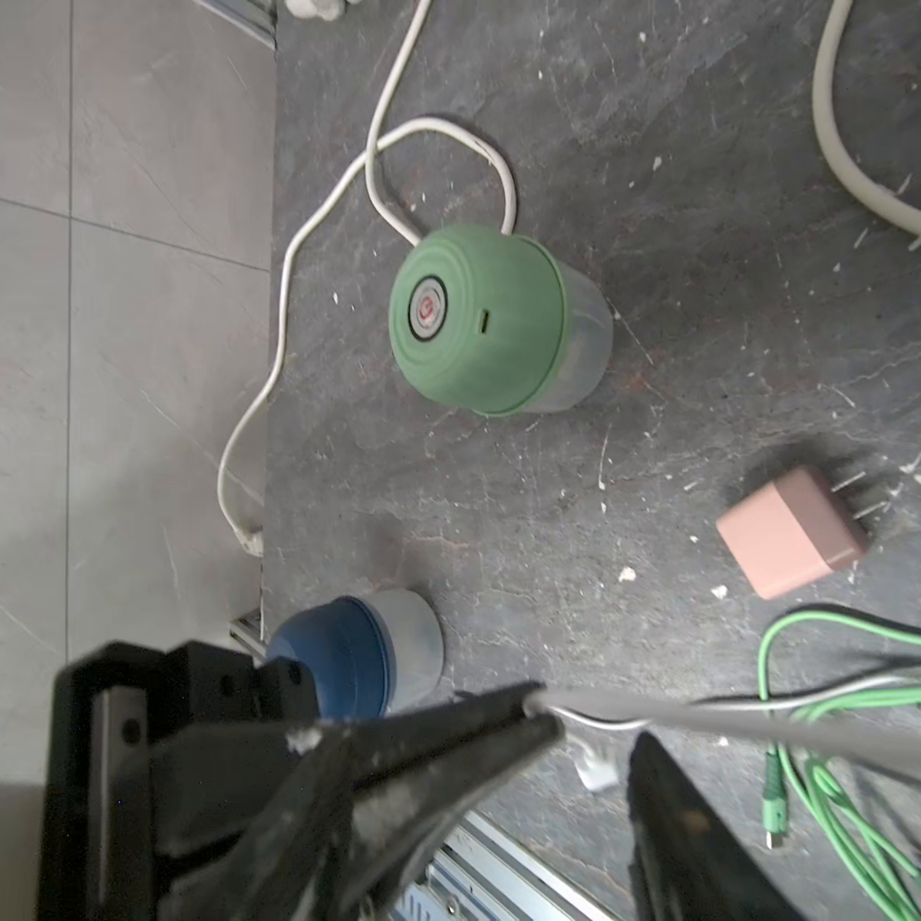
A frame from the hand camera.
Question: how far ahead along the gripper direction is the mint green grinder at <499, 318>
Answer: 16.8 cm

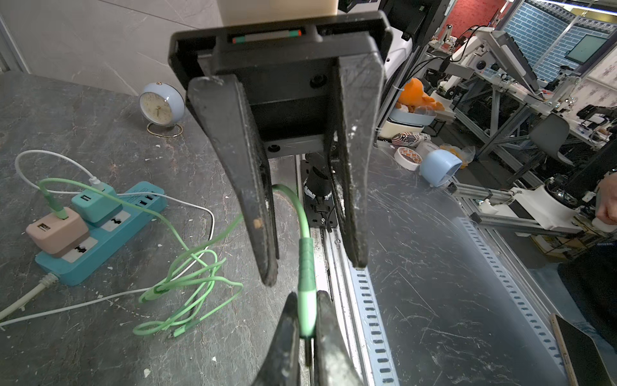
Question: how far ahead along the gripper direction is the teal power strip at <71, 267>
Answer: 13.6 cm

